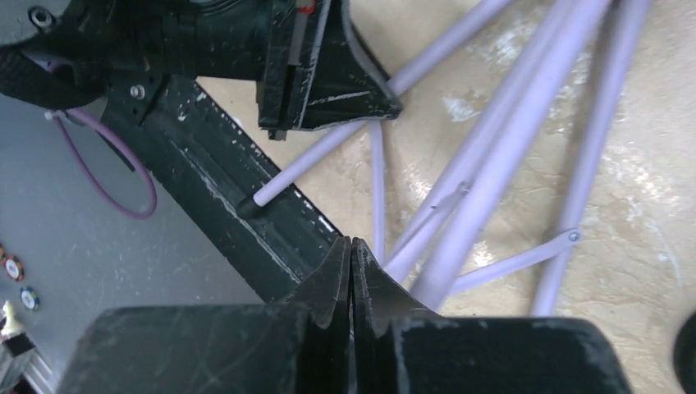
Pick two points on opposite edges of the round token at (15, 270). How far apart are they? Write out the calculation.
Physical size ≈ 3.7 cm
Endpoints: (8, 256), (20, 280)
Apparent size = √((20 - 8)² + (280 - 256)²) = 27 px
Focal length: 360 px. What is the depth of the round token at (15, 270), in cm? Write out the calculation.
Depth = focal length · physical size / apparent size = 360 · 3.7 / 27 = 49.3 cm
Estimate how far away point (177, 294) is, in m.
0.40
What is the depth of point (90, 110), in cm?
37.5
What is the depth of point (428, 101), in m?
0.26
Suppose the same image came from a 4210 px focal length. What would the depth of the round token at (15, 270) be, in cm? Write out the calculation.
Depth = focal length · physical size / apparent size = 4210 · 3.7 / 27 = 576.9 cm
